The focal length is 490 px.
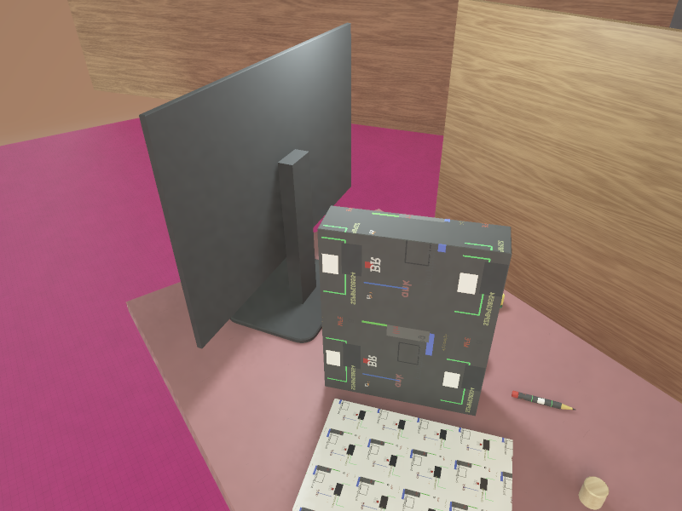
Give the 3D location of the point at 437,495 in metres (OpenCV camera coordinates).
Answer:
(0.116, 0.287, 0.591)

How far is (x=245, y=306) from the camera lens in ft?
2.896

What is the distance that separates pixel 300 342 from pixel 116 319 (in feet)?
5.751

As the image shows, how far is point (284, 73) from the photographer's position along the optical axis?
2.307ft

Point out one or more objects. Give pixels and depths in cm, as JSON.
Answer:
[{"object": "pen", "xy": [540, 400], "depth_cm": 70.6}, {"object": "monitor", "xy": [256, 186], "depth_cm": 70.1}, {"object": "box", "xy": [410, 305], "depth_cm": 61.3}, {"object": "cylinder", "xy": [593, 492], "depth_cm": 57.4}]

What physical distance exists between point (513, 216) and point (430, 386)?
0.575m

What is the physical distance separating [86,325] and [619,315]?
2132 millimetres

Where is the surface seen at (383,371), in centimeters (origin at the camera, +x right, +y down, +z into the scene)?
(5.9, 16.3, 69.3)

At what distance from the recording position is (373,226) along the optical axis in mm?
587

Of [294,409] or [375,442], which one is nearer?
[375,442]

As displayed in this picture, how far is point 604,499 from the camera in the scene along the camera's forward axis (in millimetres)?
575

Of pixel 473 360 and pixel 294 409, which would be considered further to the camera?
pixel 294 409

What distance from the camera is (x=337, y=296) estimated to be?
2.086 feet

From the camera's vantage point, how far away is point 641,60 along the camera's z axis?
2.596ft

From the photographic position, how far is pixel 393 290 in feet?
1.991

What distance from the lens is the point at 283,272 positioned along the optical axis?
0.963 meters

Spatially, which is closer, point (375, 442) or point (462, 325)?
point (462, 325)

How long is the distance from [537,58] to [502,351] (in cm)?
56.0
